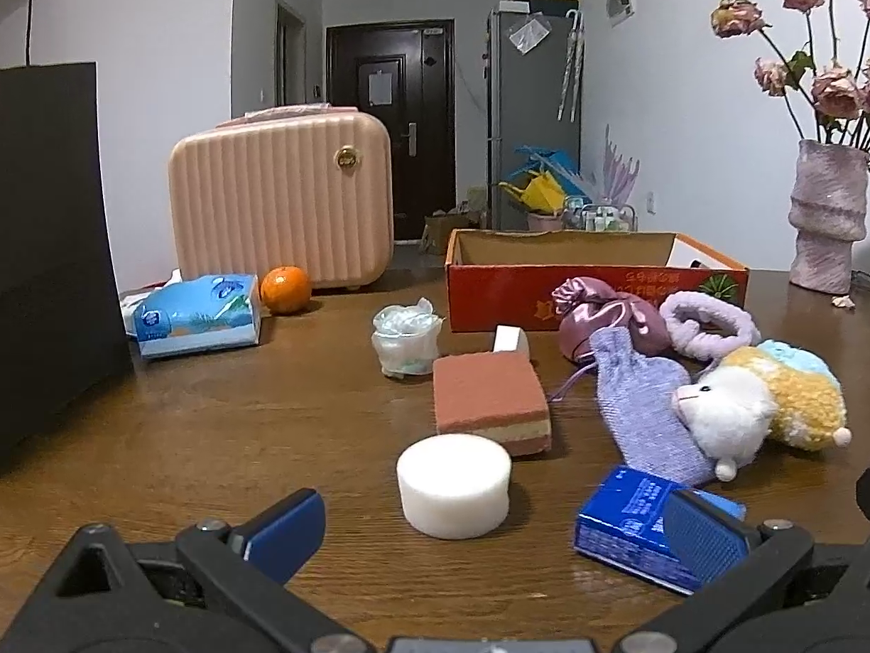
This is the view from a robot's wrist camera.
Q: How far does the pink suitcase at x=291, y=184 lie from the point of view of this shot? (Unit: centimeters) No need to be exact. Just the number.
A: 61
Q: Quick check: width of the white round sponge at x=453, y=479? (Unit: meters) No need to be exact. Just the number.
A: 0.06
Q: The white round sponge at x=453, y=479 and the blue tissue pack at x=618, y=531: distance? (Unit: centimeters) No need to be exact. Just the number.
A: 9
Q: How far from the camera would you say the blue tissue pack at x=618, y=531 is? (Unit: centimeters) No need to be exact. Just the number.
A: 23
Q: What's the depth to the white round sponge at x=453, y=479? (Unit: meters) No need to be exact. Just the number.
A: 0.26
